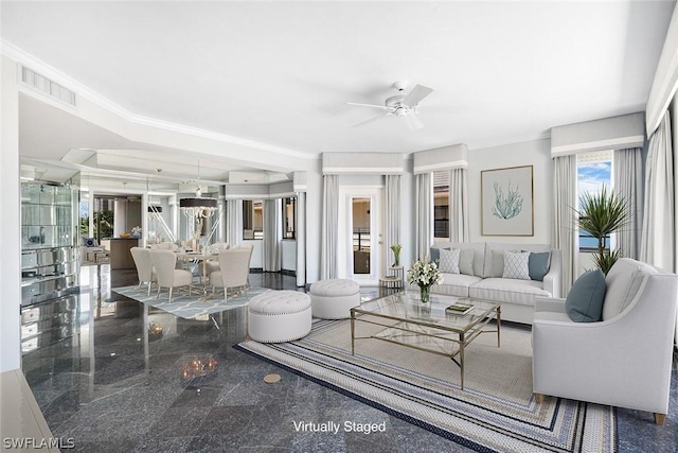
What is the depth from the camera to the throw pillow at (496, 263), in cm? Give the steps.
Edges: (498, 250), (496, 277)
True size parallel to the image plane ≈ 39.5 cm
Size in the image = √((498 - 496)² + (277 - 250)²) = 27 px
Focal length ≈ 320 px
Depth = focal length × true size / size in the image = 320 × 39.5 / 27 = 468.1 cm
